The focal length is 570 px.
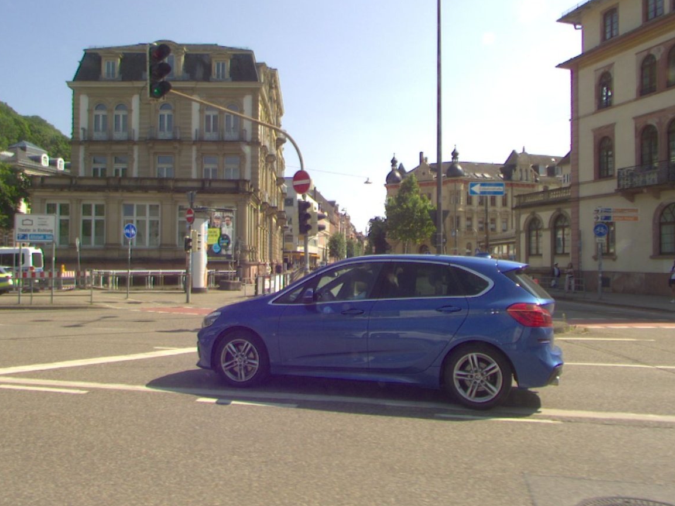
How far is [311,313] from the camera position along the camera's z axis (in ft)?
21.0

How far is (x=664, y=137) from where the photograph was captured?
2909 centimetres

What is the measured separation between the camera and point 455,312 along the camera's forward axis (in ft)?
19.5

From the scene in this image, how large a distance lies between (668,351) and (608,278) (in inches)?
924

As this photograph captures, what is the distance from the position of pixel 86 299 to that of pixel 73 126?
28.0 meters

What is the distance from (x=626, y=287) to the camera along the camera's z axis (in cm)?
3115

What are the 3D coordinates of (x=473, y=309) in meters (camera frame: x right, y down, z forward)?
(1.37, 0.54, 5.89)

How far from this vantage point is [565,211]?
36.4 metres

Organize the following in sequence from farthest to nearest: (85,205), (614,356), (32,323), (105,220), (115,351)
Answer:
1. (85,205)
2. (105,220)
3. (32,323)
4. (614,356)
5. (115,351)

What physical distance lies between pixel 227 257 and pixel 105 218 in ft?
38.6

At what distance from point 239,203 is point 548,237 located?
20761 millimetres

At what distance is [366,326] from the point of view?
6.19 m

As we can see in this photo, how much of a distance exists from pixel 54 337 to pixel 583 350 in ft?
33.4

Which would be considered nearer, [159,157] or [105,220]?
[105,220]

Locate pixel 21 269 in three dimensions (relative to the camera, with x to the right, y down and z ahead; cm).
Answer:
(-1740, 89, 3073)

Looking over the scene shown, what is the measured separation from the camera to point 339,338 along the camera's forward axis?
6.23m

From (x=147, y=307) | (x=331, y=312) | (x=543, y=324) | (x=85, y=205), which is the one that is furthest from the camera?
(x=85, y=205)

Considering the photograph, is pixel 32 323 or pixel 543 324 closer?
pixel 543 324

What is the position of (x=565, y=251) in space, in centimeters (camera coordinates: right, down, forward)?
(1422, -10, 3694)

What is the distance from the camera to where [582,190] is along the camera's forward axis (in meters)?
34.2

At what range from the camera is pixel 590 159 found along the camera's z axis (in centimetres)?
3358

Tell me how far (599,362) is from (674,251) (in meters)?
23.7

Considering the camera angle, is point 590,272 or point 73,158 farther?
point 73,158
